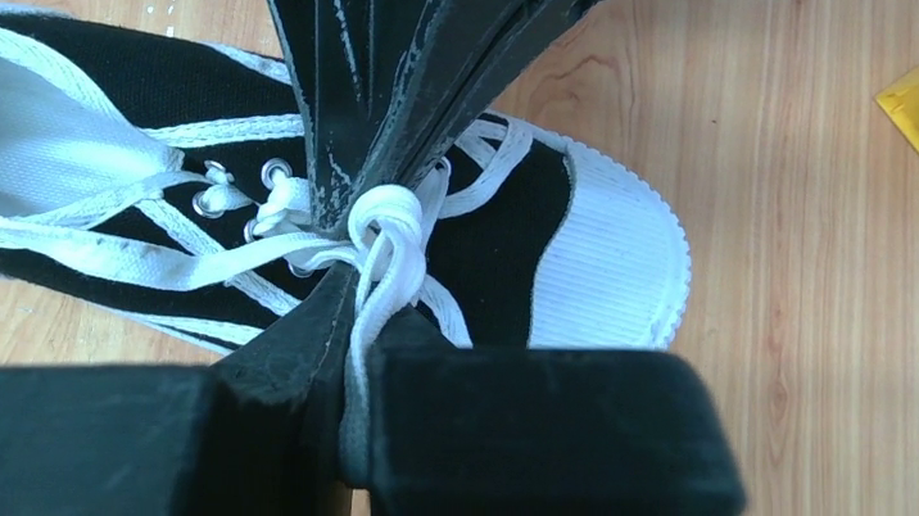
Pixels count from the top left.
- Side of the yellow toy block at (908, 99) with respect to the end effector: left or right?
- right
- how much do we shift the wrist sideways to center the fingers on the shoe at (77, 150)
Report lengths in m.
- left by 0.082m
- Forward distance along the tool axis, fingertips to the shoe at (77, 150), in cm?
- 2.9cm
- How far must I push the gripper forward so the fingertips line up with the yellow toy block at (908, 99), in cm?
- 7.1cm
